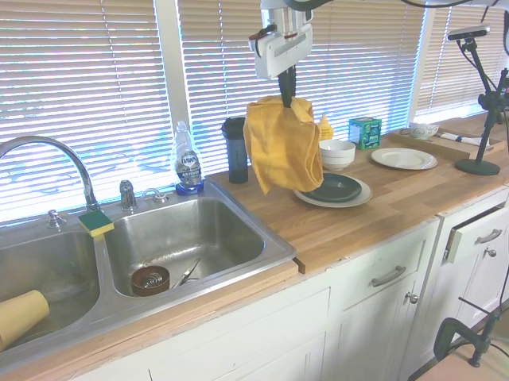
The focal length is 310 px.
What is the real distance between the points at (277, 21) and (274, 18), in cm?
0.8
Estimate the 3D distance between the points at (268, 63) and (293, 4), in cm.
13.3
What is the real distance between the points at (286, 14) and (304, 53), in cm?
13.2
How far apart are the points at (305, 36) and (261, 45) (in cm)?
16.0
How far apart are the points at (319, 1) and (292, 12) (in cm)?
12.5
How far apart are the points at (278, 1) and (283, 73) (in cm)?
14.9
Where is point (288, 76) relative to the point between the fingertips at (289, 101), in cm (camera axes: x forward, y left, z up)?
-5.7, 1.0, 4.4
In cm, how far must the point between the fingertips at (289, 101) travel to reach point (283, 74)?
8.2
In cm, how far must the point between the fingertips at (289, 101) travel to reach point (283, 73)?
8.5
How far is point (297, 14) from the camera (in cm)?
64.3
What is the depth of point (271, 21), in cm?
64.6
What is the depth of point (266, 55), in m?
0.64
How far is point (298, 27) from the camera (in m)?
0.66
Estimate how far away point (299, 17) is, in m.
0.65
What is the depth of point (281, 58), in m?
0.68
